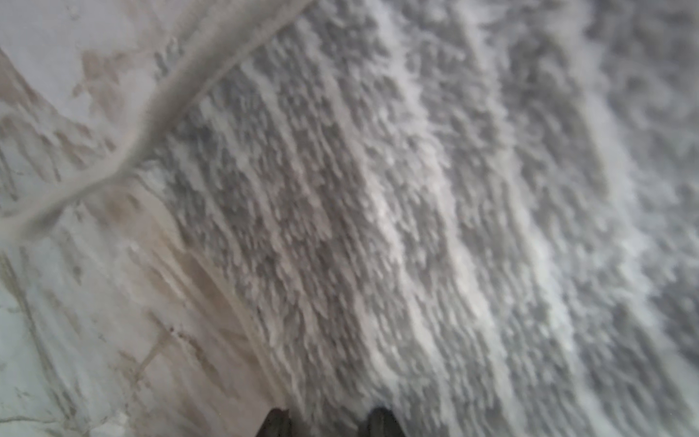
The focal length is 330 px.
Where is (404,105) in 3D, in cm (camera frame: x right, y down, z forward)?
(1.1, -2.1, 6.6)

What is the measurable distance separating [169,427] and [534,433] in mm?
123

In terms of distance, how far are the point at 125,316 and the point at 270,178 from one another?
7.7 centimetres

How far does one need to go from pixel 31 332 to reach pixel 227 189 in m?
0.122

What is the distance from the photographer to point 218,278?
0.094 meters

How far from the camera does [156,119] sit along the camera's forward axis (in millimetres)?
87

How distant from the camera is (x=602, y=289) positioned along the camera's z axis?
66mm

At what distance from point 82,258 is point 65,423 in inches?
3.53

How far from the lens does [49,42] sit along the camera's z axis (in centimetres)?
9.0

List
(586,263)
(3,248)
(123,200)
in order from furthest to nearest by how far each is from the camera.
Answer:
1. (3,248)
2. (123,200)
3. (586,263)

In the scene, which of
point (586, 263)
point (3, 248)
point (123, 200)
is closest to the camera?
point (586, 263)

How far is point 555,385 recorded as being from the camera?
7.5cm

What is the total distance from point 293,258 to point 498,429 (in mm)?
66

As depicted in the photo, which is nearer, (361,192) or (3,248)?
(361,192)

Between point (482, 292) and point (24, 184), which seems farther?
point (24, 184)

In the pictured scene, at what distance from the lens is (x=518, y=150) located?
0.201 ft

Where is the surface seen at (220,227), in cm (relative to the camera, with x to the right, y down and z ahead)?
(-3.6, 0.2, 8.9)

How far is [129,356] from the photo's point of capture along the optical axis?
11.4 cm

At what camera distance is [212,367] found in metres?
0.104

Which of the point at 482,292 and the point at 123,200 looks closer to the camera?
the point at 482,292

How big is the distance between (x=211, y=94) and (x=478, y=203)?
0.067 m

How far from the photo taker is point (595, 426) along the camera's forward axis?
75 mm

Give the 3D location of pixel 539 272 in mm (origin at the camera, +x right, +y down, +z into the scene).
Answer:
(39, 11, 68)
